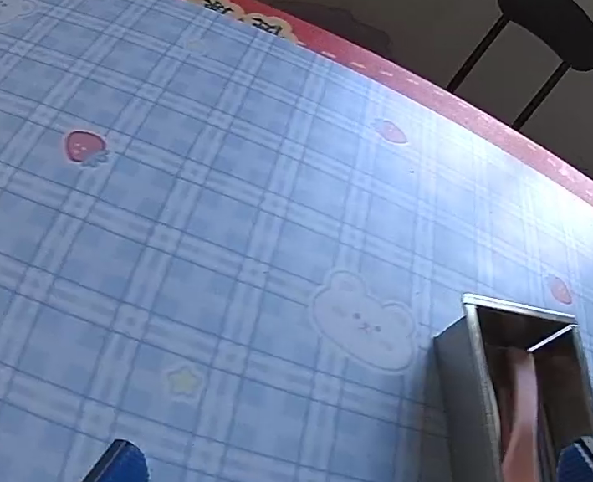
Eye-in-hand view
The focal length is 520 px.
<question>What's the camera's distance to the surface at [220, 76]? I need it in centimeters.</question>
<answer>36</answer>
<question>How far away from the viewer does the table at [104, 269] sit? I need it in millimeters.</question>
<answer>246</answer>
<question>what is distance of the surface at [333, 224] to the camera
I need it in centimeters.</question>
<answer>32</answer>
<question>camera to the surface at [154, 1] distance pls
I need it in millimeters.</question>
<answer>380</answer>
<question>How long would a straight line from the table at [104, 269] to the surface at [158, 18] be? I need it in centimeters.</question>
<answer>22</answer>
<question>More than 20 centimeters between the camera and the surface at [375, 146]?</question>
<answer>Yes</answer>
